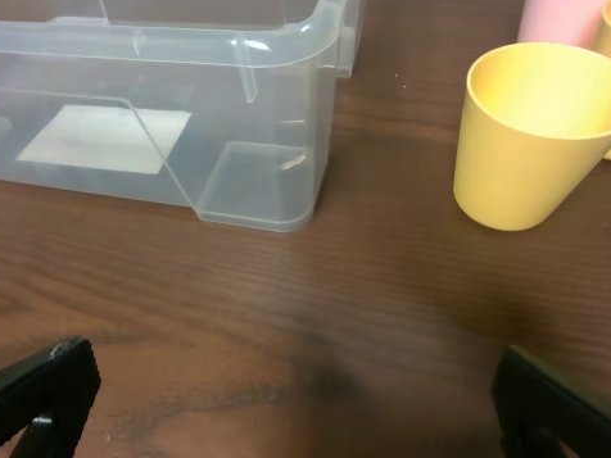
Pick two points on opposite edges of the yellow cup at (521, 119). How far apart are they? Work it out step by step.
Physical size ≈ 7.3 cm
Opposite edges: (468, 73), (584, 175)
Apparent size = √((584 - 468)² + (175 - 73)²) = 154 px
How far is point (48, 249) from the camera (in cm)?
26.5
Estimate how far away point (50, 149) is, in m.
0.245
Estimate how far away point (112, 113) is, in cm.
20.1
